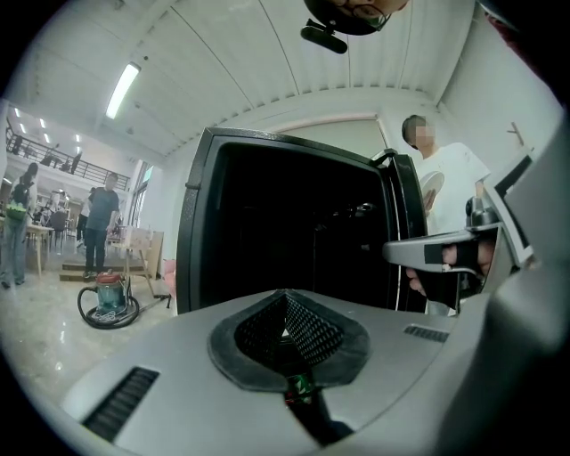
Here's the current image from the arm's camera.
Give me the direct distance from the surface at 349,115 to the surface at 350,137.
approximately 0.35 metres
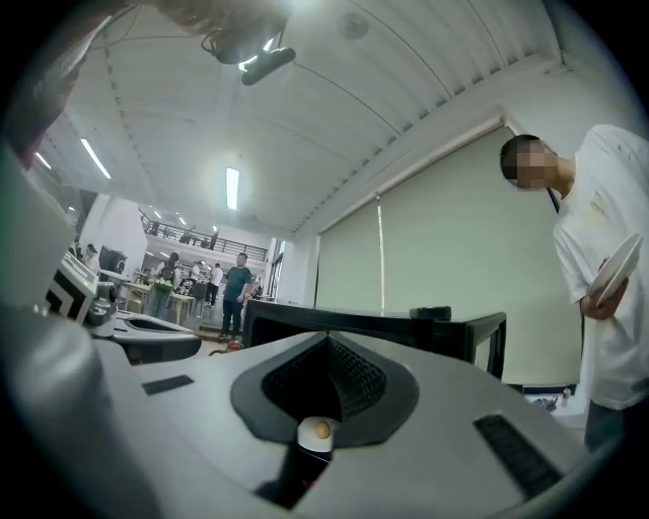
Give me the direct distance from the surface at 463,216 to the surface at 276,187.
approximately 2.61 metres
